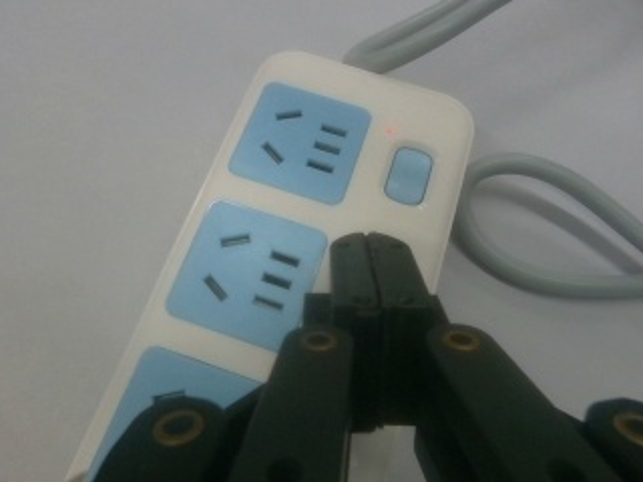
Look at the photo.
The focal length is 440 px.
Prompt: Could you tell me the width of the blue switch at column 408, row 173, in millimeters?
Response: Around 10mm.

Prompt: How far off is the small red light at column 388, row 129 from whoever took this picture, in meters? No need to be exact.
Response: Around 0.13m.

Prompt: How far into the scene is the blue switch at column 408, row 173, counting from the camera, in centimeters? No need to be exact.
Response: Around 13cm.

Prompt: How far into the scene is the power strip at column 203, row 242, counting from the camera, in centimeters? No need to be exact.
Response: Around 12cm.

